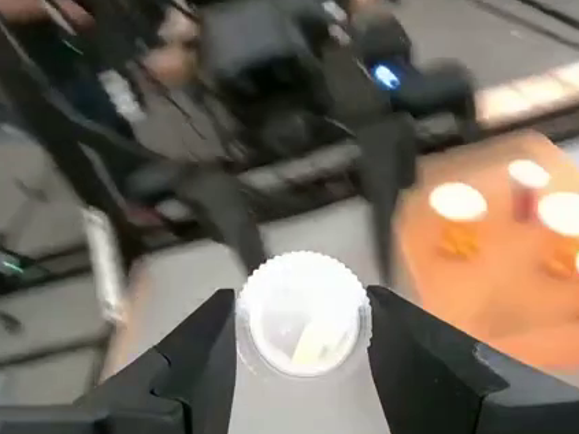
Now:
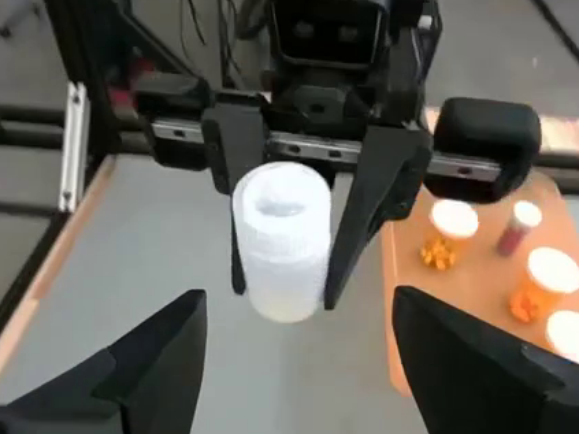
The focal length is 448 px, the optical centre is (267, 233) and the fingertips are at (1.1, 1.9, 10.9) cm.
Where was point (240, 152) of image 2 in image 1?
[220, 207]
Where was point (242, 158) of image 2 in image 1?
[224, 210]
